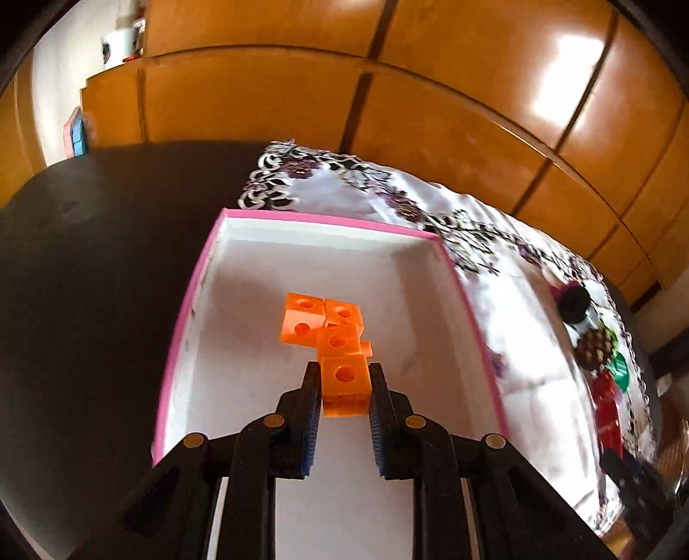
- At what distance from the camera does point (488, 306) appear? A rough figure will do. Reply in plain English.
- Roughly 23cm.
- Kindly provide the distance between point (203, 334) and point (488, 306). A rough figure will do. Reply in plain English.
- Approximately 25cm.
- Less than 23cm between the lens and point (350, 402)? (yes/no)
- Yes
